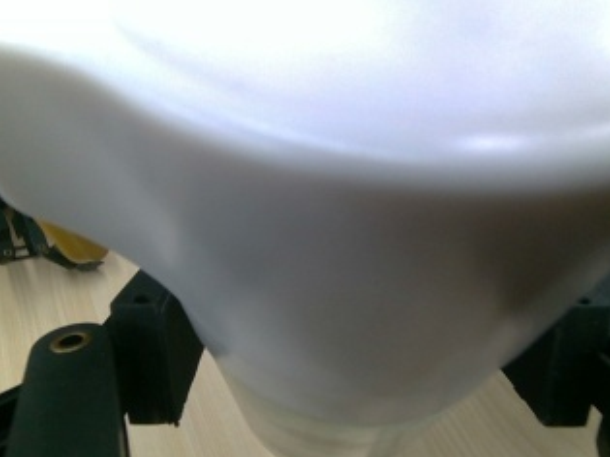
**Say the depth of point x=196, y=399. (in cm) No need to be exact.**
The camera is 30 cm from point x=196, y=399.

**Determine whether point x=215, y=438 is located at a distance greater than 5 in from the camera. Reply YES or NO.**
YES

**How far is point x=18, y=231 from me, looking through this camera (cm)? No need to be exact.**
Somewhere near 33 cm.

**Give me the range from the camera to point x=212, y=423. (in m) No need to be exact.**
Approximately 0.29 m.

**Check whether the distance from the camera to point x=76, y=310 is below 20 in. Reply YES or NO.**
YES

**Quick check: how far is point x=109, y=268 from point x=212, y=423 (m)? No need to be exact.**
Roughly 0.16 m in a straight line.

